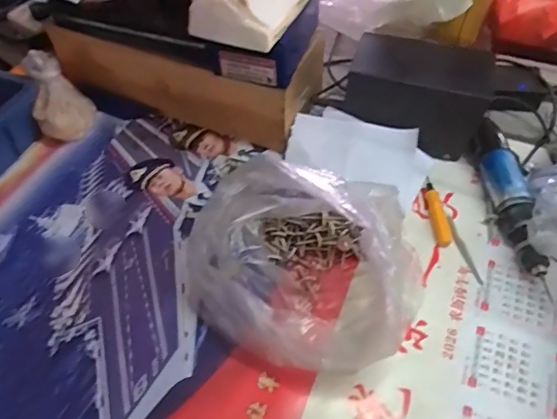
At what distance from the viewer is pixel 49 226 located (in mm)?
558

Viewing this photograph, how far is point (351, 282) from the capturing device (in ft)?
1.67

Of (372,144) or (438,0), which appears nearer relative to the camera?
(372,144)

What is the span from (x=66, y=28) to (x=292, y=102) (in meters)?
0.30

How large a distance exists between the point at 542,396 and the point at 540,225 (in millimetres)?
161

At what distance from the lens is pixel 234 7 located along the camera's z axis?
0.46m

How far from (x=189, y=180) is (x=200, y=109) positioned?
0.10 m

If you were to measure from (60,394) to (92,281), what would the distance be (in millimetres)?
115

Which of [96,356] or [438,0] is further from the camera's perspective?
[438,0]

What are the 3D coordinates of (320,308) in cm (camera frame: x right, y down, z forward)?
(4.1, 9.7, 48.3)

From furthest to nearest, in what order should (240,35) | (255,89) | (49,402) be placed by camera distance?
(255,89), (240,35), (49,402)

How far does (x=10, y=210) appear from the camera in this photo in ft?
1.86

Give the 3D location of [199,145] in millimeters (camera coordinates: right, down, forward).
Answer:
(-102, -82, 639)

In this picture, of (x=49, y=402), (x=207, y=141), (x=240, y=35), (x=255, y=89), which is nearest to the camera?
(x=49, y=402)

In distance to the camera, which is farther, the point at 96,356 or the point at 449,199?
the point at 449,199

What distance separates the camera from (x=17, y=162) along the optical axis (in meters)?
0.62

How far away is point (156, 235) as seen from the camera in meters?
0.55

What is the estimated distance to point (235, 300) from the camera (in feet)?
1.47

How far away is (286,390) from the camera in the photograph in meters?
0.44

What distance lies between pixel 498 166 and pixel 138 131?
447 millimetres

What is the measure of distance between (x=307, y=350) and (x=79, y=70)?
469 mm

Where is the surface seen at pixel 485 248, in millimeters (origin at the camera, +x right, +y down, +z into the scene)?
(223, 42, 534)

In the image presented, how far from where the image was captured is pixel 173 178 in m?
0.60
